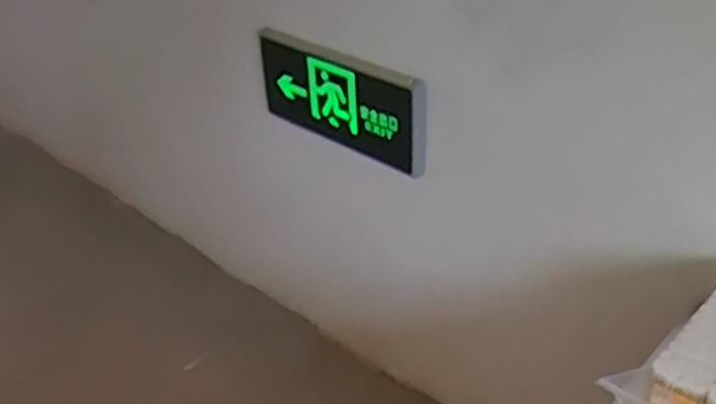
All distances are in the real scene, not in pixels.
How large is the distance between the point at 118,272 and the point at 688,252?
1078 mm

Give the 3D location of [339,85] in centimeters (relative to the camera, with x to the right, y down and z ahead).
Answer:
(-2.7, -16.6, 108.8)

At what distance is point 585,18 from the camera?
947 mm

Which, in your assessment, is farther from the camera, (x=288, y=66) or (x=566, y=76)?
(x=288, y=66)

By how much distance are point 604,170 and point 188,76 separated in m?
0.69

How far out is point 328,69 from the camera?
109.6 centimetres

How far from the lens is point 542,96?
1008 mm

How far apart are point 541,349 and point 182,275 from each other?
744mm

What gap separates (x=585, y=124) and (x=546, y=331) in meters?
0.35

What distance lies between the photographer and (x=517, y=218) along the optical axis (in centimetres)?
113.8

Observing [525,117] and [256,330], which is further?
[256,330]

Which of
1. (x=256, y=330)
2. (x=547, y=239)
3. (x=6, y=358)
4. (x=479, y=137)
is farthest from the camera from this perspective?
(x=6, y=358)

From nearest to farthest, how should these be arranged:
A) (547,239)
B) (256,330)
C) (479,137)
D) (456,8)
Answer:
(456,8) < (479,137) < (547,239) < (256,330)

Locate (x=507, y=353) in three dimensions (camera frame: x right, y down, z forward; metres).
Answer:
(0.242, 0.246, 1.235)

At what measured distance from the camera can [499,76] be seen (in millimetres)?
985

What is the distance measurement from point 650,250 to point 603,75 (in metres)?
0.29

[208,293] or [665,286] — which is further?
[208,293]

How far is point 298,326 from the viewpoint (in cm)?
148.0

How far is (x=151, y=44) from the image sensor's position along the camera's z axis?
1.14 metres

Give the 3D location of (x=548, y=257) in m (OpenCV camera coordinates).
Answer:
(0.290, 0.084, 1.164)

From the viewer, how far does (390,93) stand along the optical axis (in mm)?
1047

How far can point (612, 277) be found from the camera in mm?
1162

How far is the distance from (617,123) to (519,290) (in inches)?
12.05
